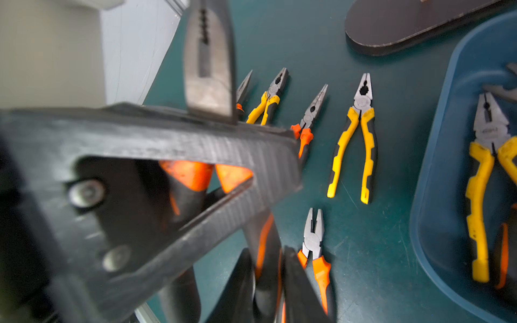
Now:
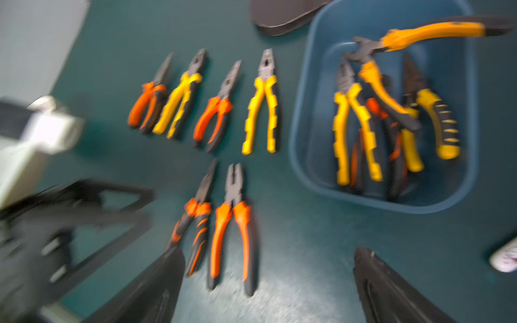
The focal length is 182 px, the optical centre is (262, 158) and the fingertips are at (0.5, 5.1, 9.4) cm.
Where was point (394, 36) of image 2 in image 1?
out of view
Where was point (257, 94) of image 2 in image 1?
[349, 128]
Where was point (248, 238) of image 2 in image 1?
[328, 307]
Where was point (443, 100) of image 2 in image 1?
out of view
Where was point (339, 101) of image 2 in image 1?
[478, 156]
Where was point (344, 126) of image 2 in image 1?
[483, 194]
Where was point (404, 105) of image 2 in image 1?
out of view
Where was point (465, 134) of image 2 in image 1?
out of view
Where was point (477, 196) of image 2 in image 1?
out of view
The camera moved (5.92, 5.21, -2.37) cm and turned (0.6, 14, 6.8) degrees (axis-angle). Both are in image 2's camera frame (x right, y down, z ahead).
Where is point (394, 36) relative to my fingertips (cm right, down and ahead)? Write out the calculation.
Same point in image 1: out of view, so can't triangulate
Estimated depth ≈ 21.5 cm
Right of the camera ≈ 15.6 cm
Down from the camera ≈ -13.5 cm
Offset = (right, down, depth) - fingertips = (15.6, -13.5, 21.5) - (0.5, 5.1, 9.4) = (15.1, -18.6, 12.1) cm
Between the fingers? no
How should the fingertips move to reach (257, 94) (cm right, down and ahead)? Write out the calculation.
Same point in image 1: (349, 128)
Lens distortion: small
With the camera's turn undone = (349, 128) rotated by (-0.6, -14, -6.8) degrees = (296, 125)
Disparity in x = 296 - 257 = 39 px
Pixels from centre = 296 - 262 = 34 px
Depth = (focal length × move right - pixels from centre × move ahead) / disparity = (182 × 5.92 - 34 × (-2.37)) / 39 = (1077.44 - (-80.58)) / 39 = 1158.02 / 39 = 29.7 cm
Right of the camera ≈ -0.9 cm
Down from the camera ≈ -9.8 cm
Offset = (right, down, depth) - fingertips = (-0.9, -9.8, 29.7) - (0.5, 5.1, 9.4) = (-1.4, -14.9, 20.3) cm
Between the fingers? no
